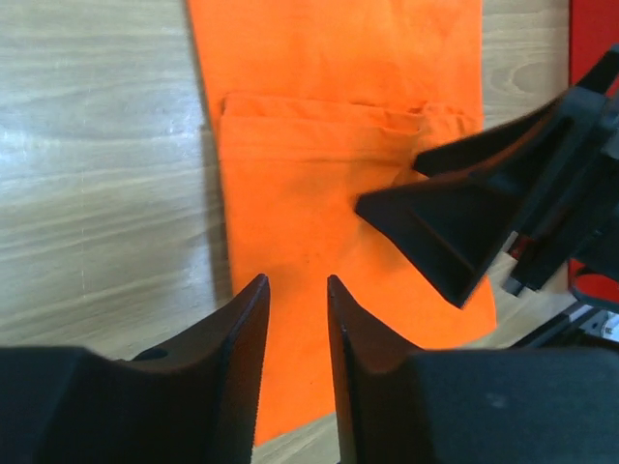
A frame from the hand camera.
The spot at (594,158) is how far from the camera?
Approximately 123 millimeters

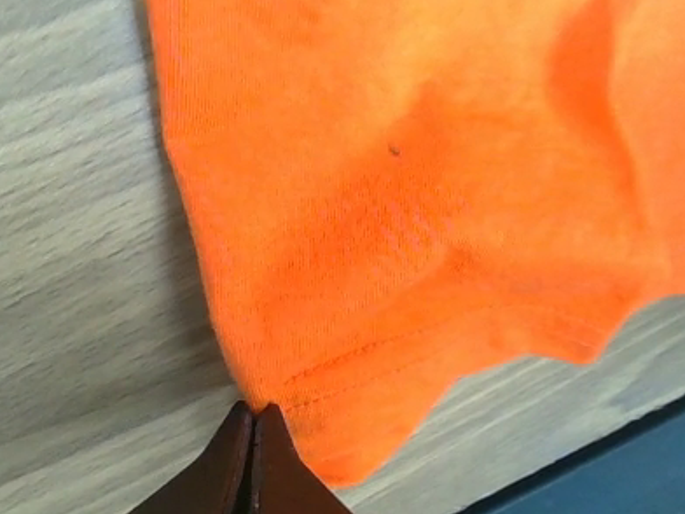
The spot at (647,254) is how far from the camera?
Approximately 189 millimeters

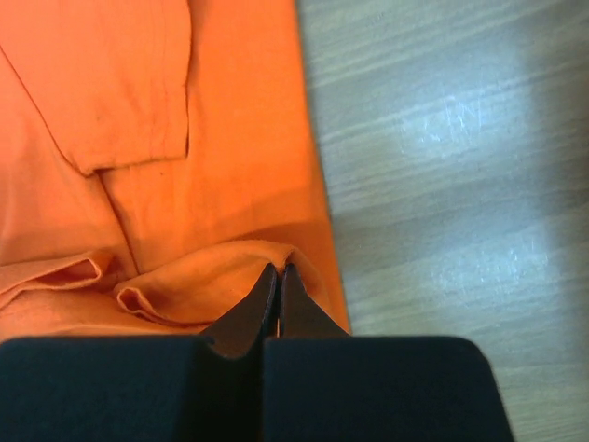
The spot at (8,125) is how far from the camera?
Approximately 216 millimeters

